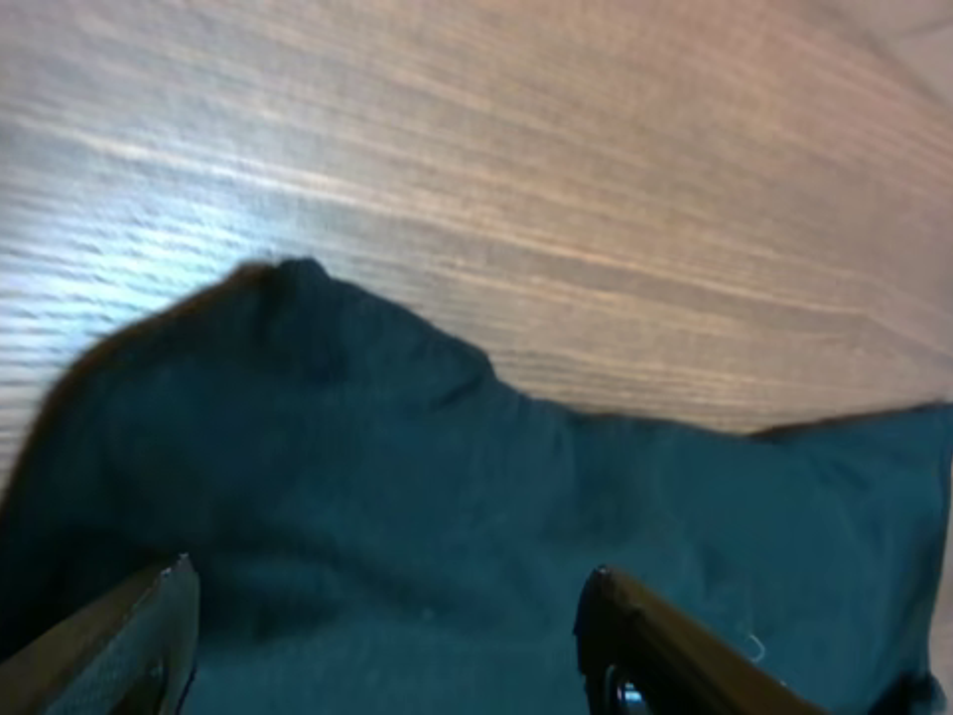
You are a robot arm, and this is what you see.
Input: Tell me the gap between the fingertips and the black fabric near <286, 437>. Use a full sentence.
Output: Right now, the black fabric near <286, 437> is 75 mm from the gripper tips.
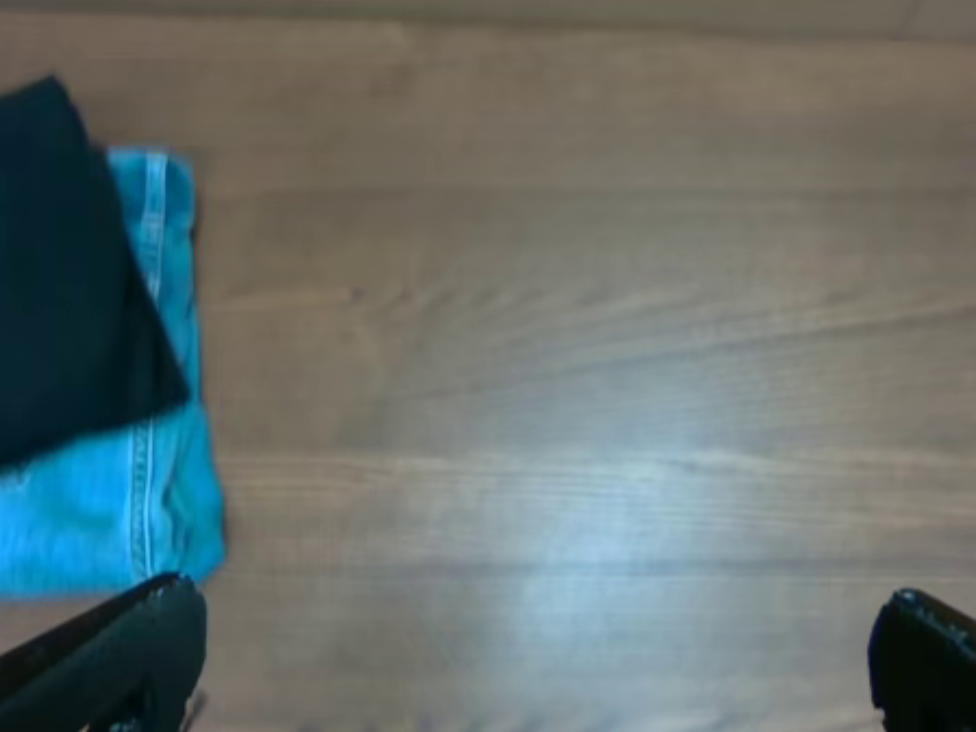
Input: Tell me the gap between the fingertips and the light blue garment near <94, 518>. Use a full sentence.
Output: Right now, the light blue garment near <94, 518> is 410 mm from the gripper tips.
